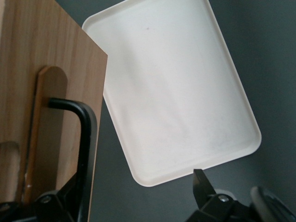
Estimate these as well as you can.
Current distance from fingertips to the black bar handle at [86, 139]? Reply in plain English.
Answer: Distance from the fingertips to the black bar handle at [86, 139]: 2.5 inches.
